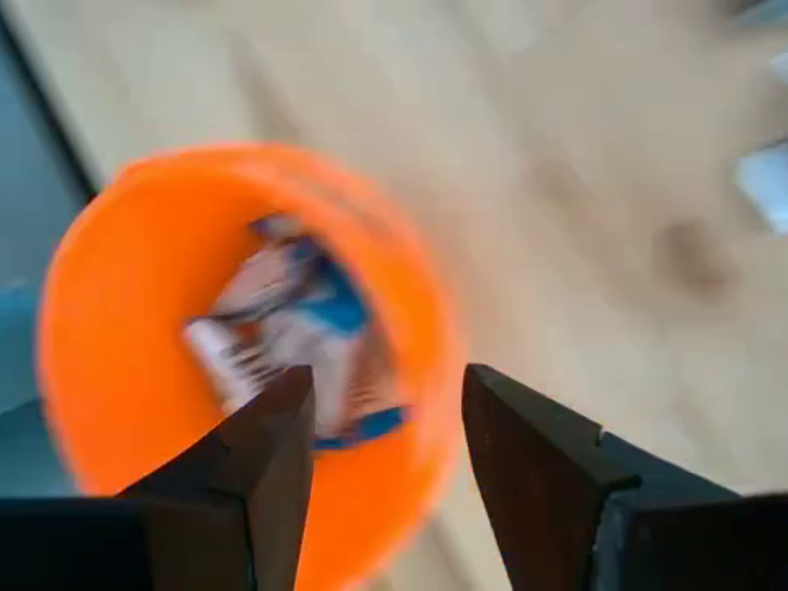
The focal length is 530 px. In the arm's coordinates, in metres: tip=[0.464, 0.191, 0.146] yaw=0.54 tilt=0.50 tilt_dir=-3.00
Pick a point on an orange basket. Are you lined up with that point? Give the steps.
Orange basket: at (160, 240)
Where the gripper would land: (517, 289)
Gap right in the image ≈ -0.119 m
Gap up in the image ≈ 0.023 m
Image right, in the arm's axes = (cos(yaw), sin(yaw)) = (cos(0.54), sin(0.54)) = (0.858, 0.514)
Image up, in the arm's axes = (-sin(yaw), cos(yaw)) = (-0.514, 0.858)
Move = gap right × image right + gap up × image up = -0.119 × (0.858, 0.514) + 0.023 × (-0.514, 0.858) = (-0.114, -0.041) m
Goal = tip + move = (0.464, 0.191) + (-0.114, -0.041) = (0.350, 0.150) m
Distance to move = √((-0.114)² + (-0.041)²) = 0.121 m
Lined up (within 0.02 m)? 0.121 ≥ 0.02, so no
